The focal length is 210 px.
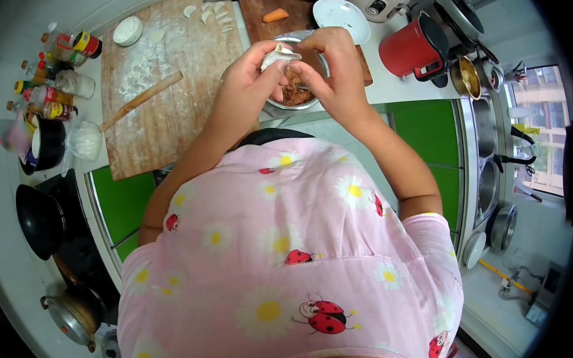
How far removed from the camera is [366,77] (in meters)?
0.556

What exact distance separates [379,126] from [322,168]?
0.104 metres

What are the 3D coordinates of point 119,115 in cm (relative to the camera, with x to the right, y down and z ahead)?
(-47.1, -18.1, 43.2)

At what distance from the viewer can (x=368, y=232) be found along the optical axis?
0.703ft

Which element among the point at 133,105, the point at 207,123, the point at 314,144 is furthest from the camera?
the point at 133,105

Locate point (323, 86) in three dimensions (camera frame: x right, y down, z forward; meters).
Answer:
(0.043, -0.102, 0.214)

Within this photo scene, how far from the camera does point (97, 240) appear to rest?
1.608 feet

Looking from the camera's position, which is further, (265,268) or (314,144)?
(314,144)

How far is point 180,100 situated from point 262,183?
0.402 metres

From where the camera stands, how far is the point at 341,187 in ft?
0.836

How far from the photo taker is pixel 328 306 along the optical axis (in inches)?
5.65

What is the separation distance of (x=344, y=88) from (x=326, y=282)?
194 millimetres

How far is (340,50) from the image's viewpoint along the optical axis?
0.180 metres

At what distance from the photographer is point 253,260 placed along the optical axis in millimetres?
180

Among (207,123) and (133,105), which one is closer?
(207,123)

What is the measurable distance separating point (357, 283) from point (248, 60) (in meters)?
0.244

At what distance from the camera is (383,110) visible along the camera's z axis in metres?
1.338

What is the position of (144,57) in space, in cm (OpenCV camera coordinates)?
(-41.1, -36.6, 43.3)

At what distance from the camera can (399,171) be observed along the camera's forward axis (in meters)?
0.284

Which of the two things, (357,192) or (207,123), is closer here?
(207,123)

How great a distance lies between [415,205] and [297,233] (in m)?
0.231

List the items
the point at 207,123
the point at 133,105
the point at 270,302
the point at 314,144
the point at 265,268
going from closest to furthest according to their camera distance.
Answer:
the point at 270,302 < the point at 265,268 < the point at 207,123 < the point at 314,144 < the point at 133,105

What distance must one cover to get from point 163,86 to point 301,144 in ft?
1.356
